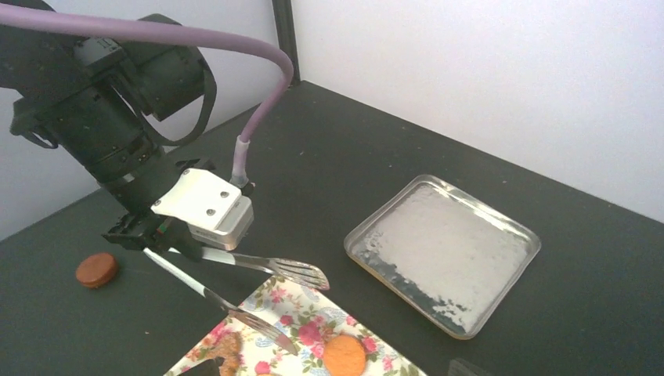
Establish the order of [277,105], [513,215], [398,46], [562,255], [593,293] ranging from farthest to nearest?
[277,105] > [398,46] > [513,215] > [562,255] > [593,293]

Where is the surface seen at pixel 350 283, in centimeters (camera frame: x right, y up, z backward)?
(2.6, -11.2, -40.3)

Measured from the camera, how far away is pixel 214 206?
26.6 centimetres

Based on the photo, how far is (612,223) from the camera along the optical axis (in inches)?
17.46

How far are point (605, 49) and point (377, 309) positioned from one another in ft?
1.330

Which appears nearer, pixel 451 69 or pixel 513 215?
pixel 513 215

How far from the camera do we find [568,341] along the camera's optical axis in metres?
0.339

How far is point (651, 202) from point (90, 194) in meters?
0.831

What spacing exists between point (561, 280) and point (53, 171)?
753 millimetres

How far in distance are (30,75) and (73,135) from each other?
47 millimetres

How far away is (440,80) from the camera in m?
0.569

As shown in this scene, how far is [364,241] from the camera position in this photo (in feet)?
1.447

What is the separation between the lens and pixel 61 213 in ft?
1.716

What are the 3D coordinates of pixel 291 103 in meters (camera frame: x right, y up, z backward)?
(-0.077, 0.181, -0.721)

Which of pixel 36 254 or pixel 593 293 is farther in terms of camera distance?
pixel 36 254

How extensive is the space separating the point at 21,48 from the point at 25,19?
0.066 meters

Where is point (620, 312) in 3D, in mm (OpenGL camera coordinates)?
(312, -131, -358)

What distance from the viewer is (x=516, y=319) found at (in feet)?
1.174

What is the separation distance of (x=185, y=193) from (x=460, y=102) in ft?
1.539

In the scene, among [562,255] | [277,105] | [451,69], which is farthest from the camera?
[277,105]

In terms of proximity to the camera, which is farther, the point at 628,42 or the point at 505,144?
the point at 505,144

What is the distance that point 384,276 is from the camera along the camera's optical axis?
0.402m

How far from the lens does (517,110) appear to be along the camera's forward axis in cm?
50.7
